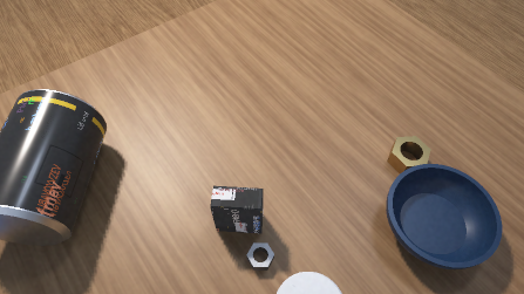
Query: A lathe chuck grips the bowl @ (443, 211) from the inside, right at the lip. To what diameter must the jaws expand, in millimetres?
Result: 81
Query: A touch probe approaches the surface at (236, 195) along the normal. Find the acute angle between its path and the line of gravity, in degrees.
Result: 0
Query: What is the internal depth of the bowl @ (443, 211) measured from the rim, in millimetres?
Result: 23
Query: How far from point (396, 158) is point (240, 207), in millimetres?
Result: 157
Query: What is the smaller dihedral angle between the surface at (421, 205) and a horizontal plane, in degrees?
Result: 0
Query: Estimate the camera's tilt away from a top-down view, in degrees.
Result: 33
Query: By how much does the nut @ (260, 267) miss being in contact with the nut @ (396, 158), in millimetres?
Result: 142
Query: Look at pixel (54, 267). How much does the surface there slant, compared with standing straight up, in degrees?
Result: 90
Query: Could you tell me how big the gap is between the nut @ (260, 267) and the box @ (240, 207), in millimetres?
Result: 11
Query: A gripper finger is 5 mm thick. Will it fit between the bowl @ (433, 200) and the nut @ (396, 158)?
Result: yes
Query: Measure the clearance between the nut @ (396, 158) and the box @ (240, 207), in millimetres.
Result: 130
